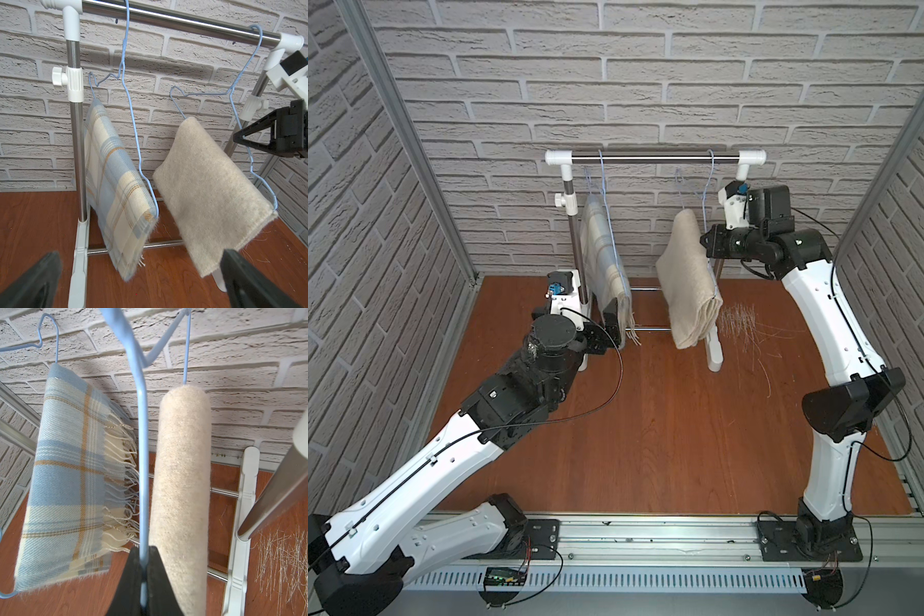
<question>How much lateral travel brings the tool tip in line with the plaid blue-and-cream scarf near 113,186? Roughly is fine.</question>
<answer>Looks like 56 millimetres to the left.</answer>
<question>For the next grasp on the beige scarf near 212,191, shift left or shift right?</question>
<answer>Hmm, right.</answer>
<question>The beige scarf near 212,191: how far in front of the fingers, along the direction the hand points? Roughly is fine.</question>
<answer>224 millimetres from the fingertips.</answer>
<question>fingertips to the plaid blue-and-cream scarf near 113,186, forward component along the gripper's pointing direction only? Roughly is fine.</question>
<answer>The plaid blue-and-cream scarf near 113,186: 216 millimetres.</answer>
